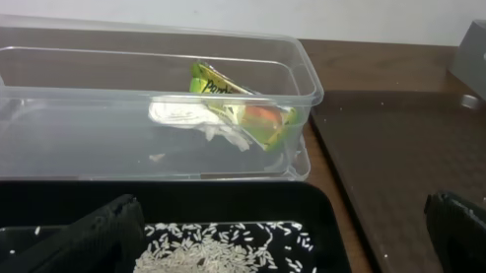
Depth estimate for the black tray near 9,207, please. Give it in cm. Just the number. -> 23
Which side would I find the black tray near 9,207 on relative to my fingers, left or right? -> left
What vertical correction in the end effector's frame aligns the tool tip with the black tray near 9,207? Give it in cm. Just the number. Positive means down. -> 10
